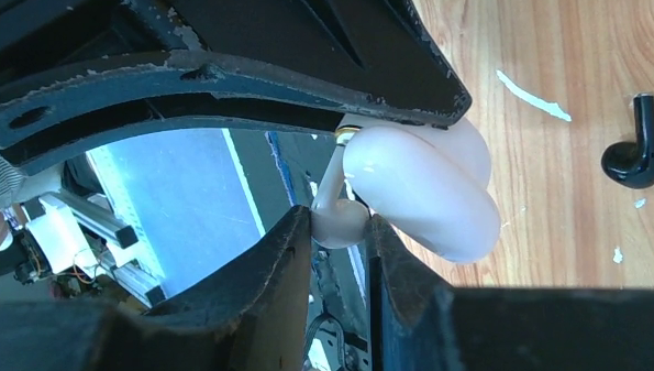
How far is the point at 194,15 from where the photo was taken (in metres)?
0.105

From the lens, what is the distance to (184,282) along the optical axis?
0.649 meters

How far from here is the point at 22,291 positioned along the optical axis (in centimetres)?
103.6

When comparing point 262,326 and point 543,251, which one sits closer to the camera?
point 262,326

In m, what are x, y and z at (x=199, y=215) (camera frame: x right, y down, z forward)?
(-0.128, 0.029, 0.489)

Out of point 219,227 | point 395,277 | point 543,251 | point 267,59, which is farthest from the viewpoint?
point 219,227

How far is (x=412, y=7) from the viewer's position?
0.423 ft

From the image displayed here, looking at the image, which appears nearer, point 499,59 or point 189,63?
point 189,63

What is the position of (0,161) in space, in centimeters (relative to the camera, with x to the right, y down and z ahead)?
(-61.3, -4.7, 91.9)

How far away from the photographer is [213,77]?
0.104 meters

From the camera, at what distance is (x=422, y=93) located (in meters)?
0.132

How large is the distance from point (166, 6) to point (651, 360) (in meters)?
0.097

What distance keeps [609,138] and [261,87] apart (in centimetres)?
12.7

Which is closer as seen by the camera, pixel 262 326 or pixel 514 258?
pixel 262 326

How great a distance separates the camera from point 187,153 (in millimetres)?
444

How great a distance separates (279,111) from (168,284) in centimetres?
62.8

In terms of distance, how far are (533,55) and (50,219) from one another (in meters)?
0.989

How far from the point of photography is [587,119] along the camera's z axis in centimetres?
16.4

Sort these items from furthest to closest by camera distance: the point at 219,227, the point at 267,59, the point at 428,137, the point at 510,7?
the point at 219,227, the point at 510,7, the point at 428,137, the point at 267,59

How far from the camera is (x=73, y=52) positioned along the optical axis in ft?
0.305

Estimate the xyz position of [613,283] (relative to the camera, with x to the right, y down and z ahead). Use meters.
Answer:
(0.117, 0.040, 0.186)

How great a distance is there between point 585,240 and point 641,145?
0.055 metres

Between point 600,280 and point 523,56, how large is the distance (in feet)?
0.322
